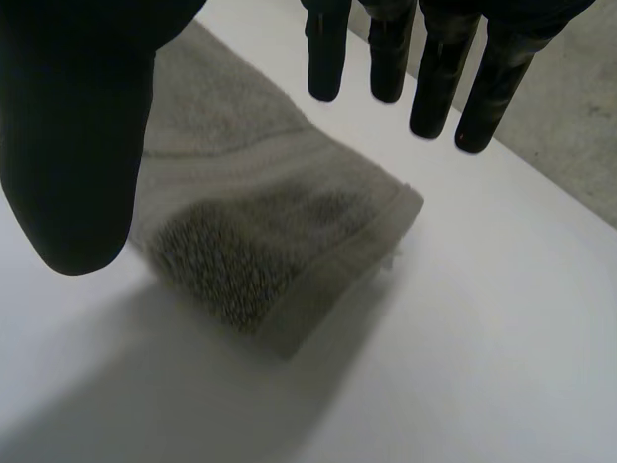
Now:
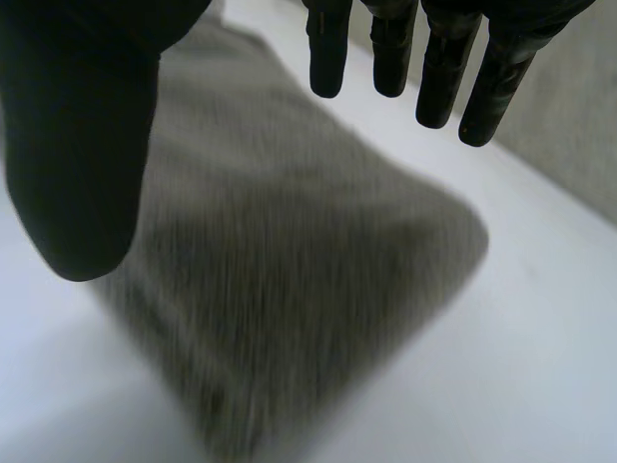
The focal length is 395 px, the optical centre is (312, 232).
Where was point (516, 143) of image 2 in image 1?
[363, 25]
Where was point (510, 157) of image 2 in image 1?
[357, 39]
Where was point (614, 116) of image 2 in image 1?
out of view
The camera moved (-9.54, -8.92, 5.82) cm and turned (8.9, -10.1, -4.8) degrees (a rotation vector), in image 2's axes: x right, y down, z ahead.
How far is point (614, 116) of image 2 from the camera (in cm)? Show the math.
Match in image 1: out of view, so can't triangulate
Estimated depth: about 53.3 cm
